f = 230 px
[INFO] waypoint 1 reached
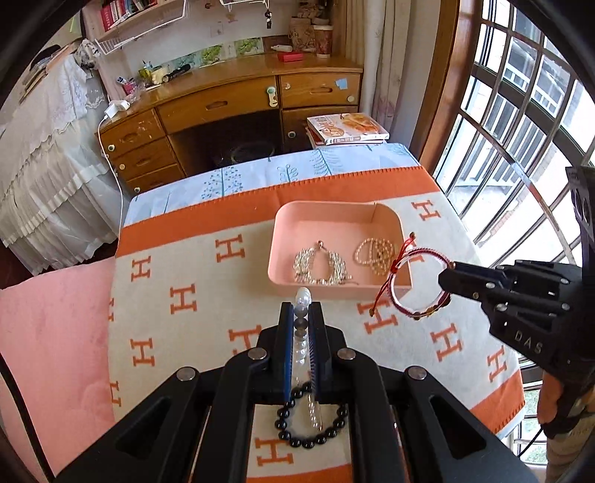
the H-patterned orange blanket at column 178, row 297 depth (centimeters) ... 31.1
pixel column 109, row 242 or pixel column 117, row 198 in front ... pixel column 117, row 198
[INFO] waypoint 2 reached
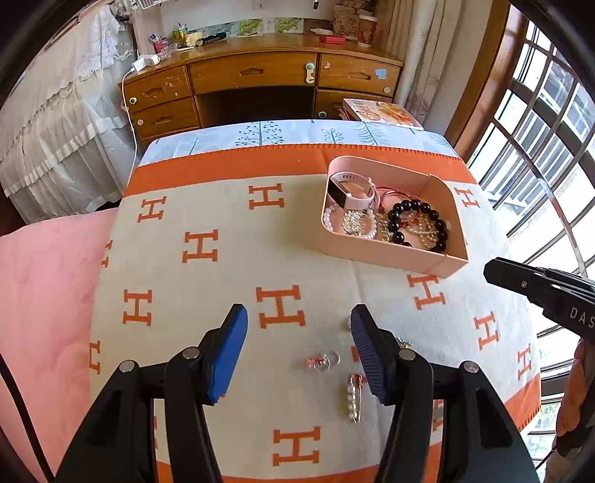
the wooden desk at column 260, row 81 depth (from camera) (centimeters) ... 70.1
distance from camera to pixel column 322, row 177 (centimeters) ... 31.8
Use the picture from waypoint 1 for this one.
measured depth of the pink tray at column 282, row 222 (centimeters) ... 33.4
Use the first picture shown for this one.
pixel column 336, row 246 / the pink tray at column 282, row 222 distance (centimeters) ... 8.8
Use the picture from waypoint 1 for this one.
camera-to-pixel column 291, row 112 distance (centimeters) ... 82.2
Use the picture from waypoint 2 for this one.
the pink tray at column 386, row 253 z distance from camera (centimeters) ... 23.0
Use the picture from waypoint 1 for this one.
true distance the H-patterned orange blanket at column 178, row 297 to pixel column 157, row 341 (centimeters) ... 7.8
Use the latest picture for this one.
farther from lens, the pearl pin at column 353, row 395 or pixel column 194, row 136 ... pixel column 194, row 136
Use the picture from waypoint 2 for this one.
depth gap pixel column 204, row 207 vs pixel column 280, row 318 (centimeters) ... 6.4
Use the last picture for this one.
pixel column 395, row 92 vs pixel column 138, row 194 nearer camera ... pixel column 138, row 194
